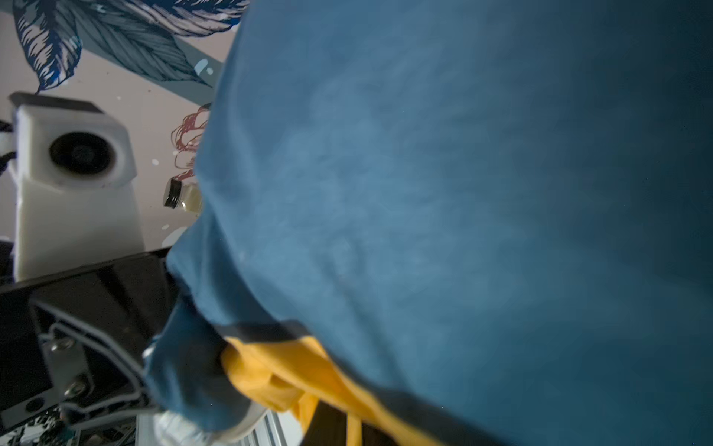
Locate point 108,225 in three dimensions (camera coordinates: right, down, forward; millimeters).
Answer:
(-130, 2, 132)

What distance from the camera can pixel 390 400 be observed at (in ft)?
0.21

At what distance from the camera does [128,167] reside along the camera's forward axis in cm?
13.1

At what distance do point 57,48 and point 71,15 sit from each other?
0.05 meters

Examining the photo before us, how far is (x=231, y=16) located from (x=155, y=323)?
52.7 centimetres

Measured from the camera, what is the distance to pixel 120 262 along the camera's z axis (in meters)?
0.13

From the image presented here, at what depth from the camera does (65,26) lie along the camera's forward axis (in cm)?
35.7

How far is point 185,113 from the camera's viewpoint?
1.577ft

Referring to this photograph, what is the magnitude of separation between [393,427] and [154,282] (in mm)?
135

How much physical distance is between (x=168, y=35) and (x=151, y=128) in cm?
15.3

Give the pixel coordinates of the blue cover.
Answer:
(424, 193)

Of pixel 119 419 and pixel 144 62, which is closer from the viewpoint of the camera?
pixel 119 419

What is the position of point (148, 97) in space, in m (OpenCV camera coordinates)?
(-0.365, -0.204, 0.443)

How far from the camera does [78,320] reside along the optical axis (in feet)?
0.34

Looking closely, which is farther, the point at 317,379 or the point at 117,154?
the point at 117,154

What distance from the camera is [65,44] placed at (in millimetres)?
365

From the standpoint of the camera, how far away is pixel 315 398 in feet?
0.28

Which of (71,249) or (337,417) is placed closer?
(337,417)
